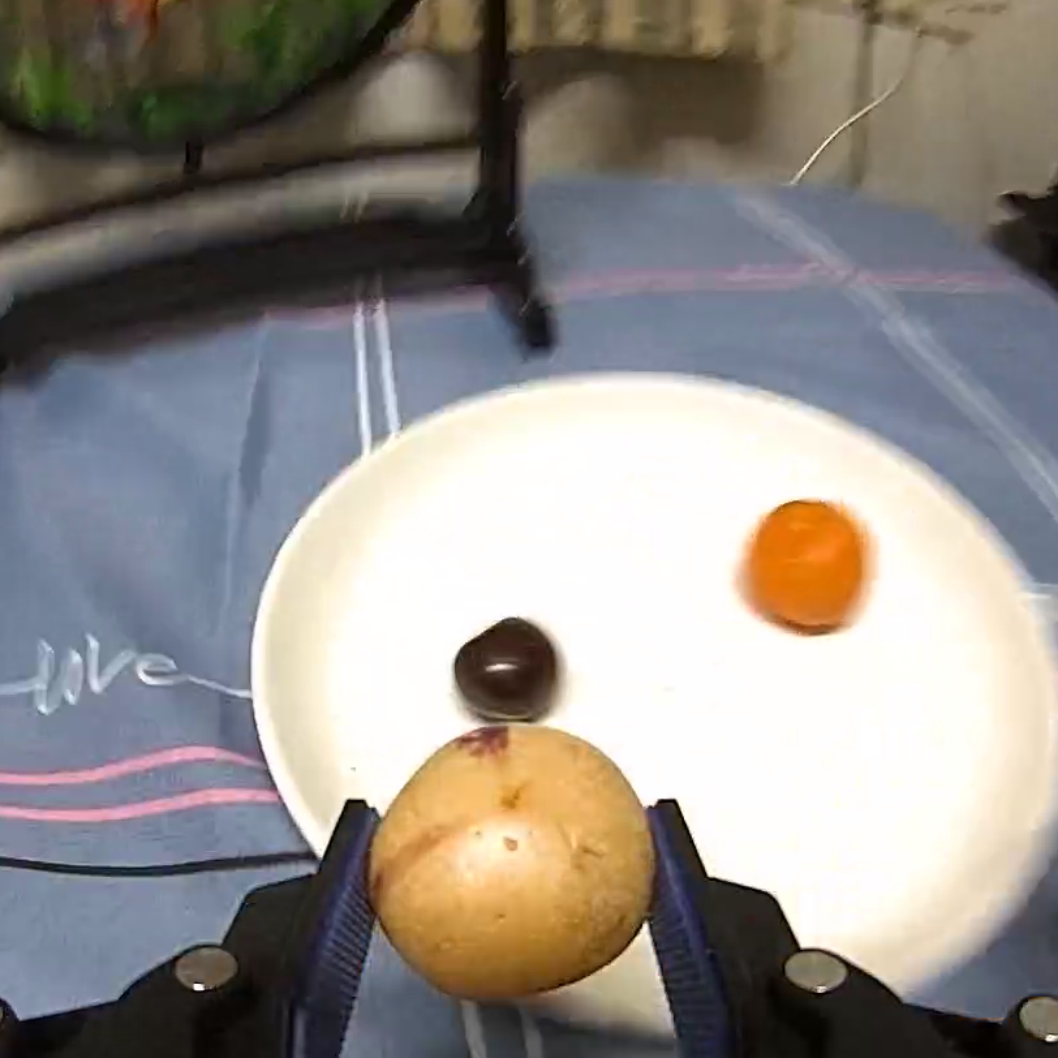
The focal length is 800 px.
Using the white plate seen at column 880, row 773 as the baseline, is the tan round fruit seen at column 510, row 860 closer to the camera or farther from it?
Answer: closer
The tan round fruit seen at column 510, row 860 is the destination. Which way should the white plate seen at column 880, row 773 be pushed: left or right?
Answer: left
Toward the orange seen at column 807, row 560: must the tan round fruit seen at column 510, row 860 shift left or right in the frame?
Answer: right
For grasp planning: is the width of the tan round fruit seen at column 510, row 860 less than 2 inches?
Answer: yes
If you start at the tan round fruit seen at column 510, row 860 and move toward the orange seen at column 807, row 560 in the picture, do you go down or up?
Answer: up
